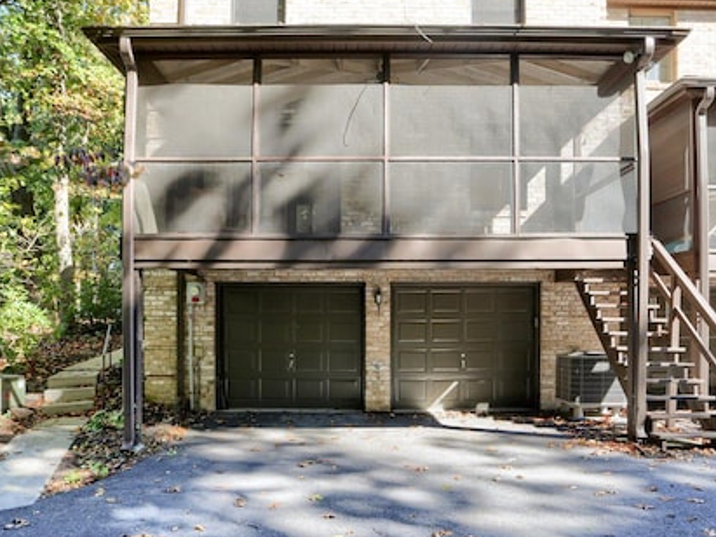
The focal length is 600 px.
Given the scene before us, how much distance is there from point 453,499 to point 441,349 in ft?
14.8

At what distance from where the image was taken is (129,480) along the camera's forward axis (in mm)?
7202

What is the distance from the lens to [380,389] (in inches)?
413

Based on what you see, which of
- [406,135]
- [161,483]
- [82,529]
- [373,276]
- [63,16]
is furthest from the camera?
[63,16]

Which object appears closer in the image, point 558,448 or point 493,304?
point 558,448

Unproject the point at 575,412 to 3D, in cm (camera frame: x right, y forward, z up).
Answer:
(358, 968, -234)

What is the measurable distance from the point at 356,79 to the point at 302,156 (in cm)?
133

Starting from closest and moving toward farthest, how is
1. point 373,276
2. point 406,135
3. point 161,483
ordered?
point 161,483 < point 406,135 < point 373,276

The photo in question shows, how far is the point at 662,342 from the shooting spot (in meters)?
8.44

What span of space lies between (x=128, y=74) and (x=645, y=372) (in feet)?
25.7

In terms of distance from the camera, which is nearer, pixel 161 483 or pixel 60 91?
pixel 161 483

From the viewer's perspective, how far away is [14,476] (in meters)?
7.60

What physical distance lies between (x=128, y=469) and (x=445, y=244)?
185 inches

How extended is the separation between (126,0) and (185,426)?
6.59 m

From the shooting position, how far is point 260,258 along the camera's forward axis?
25.8 feet

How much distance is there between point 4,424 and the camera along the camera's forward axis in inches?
392

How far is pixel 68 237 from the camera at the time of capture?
1618 cm

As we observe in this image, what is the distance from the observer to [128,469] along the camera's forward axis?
7625 millimetres

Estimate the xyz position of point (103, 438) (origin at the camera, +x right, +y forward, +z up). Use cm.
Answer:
(-349, 888, -234)

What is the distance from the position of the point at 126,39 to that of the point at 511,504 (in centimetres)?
709

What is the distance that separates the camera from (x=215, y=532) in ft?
18.4

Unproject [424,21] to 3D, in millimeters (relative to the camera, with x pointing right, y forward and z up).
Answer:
(1241, 10860, 4571)

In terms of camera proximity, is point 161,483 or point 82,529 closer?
point 82,529
